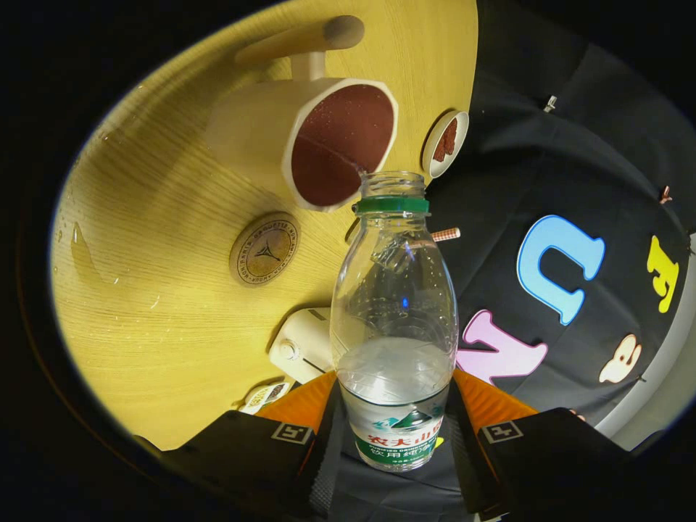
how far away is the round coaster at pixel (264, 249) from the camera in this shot 24.3 centimeters.
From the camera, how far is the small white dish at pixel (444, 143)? 46.2 centimeters.
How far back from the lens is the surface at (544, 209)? 52.8 centimeters.
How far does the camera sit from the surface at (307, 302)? 37.5 centimeters.
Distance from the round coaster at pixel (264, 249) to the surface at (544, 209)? 75.6 centimeters.
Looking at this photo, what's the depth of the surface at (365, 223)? 10.1 centimeters.
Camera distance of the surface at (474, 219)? 59.9 centimeters.
